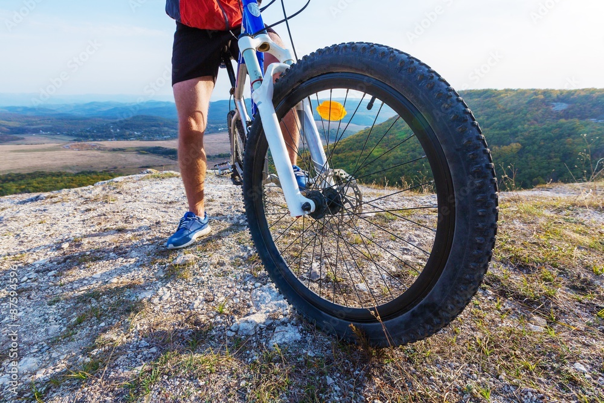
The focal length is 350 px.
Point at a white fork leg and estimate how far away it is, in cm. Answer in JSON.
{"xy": [273, 126], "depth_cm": 87.3}
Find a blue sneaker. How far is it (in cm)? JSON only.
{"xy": [189, 231], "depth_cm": 133.6}
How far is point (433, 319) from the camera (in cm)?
67.8
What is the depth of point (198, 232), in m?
1.352
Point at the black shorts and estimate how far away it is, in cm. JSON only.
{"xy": [200, 52], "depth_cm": 121.9}
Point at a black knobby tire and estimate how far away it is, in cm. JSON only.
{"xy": [448, 180], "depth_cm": 64.8}
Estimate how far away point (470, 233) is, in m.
0.628
